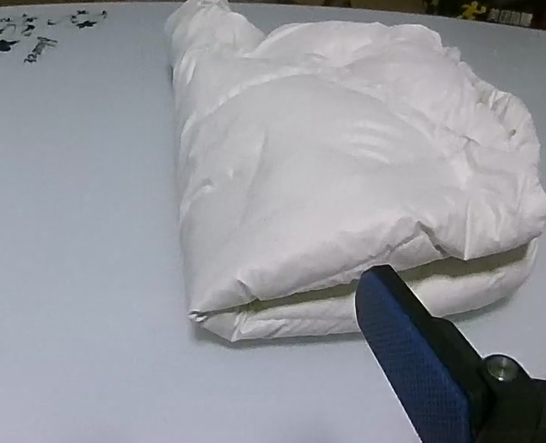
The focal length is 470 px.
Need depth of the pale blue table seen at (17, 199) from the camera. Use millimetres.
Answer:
382 mm or so.
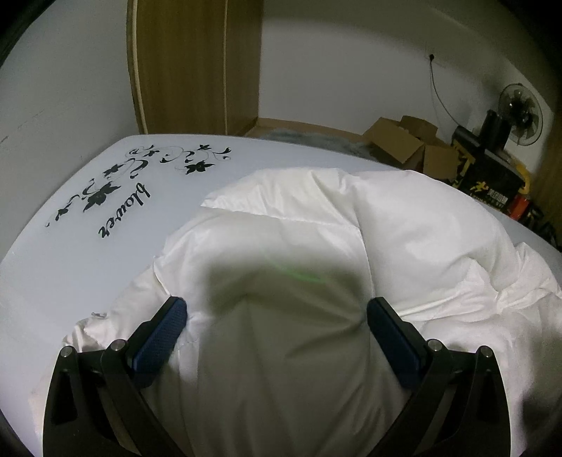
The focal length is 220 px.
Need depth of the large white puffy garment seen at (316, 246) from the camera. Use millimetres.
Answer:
176 mm or so.
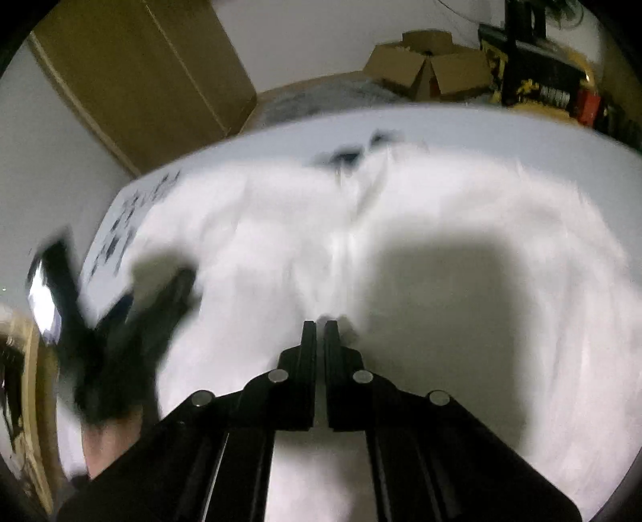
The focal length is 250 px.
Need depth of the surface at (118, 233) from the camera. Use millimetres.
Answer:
398 mm or so.
